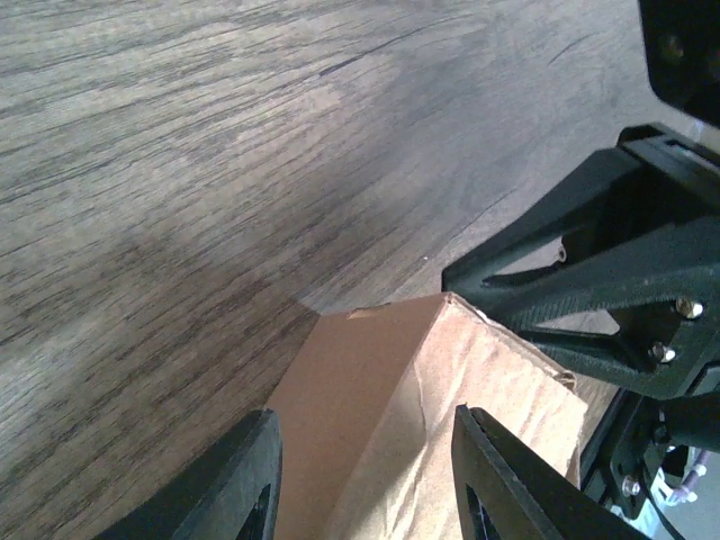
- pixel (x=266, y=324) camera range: 7in
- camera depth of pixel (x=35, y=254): 5in
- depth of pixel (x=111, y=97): 6in
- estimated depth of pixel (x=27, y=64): 5in
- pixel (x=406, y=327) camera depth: 5in
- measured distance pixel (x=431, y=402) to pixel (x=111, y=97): 6in
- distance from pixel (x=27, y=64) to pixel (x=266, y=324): 5in
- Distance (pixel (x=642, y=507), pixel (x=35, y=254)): 17in
